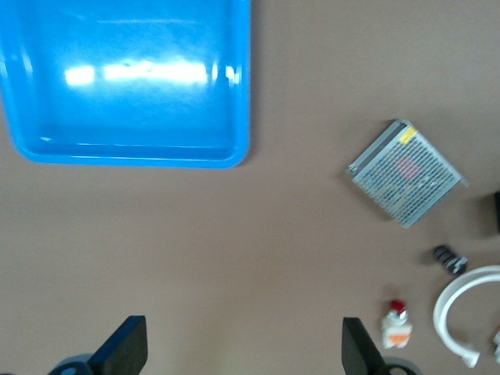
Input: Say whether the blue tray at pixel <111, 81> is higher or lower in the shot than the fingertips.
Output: Higher.
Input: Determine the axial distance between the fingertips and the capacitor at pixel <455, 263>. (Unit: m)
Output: 0.309 metres.
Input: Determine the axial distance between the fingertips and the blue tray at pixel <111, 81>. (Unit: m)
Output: 0.309 metres.
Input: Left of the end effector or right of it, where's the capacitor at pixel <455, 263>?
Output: Right.
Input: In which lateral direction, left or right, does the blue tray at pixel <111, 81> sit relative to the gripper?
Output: Left.
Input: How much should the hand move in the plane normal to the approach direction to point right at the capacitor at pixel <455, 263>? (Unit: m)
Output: Right: 0.284 metres, then down: 0.043 metres.
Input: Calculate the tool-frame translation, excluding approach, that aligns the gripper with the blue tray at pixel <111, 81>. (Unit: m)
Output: Left: 0.202 metres, then up: 0.211 metres.
